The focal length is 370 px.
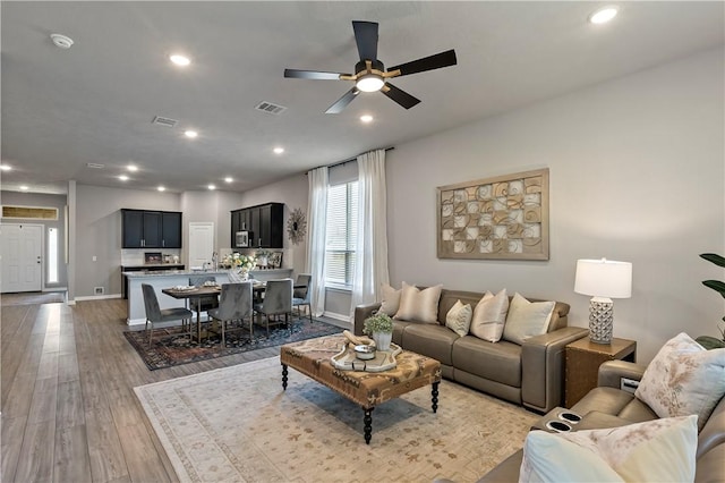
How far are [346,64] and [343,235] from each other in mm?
4038

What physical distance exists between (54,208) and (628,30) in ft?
46.7

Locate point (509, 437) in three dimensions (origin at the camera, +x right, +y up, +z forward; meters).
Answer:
(1.13, -1.50, 2.81)

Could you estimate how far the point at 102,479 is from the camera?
2.28 meters

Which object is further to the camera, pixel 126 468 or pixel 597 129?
pixel 597 129

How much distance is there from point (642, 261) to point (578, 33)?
2088 millimetres

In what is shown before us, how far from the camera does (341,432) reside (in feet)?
9.40

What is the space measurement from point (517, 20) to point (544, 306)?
2.48 metres

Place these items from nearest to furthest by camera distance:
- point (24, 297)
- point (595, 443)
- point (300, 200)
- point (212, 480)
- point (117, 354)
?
point (595, 443) → point (212, 480) → point (117, 354) → point (300, 200) → point (24, 297)

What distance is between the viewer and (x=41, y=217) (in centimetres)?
1115

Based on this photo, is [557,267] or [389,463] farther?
[557,267]

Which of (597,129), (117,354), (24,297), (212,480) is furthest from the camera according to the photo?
(24,297)

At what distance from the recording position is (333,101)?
157 inches

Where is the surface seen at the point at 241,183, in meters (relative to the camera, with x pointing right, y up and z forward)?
(-3.05, 1.47, 9.24)

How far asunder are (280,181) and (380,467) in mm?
7423

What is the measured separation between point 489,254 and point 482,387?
161cm

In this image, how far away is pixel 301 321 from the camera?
6.96 m

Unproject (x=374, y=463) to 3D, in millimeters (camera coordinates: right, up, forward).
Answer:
(80, -1496, 2471)

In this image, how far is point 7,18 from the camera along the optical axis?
249 cm

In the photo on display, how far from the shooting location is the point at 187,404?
11.0 feet

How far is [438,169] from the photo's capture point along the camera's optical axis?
515 cm

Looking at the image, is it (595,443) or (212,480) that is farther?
(212,480)

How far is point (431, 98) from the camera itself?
12.8ft
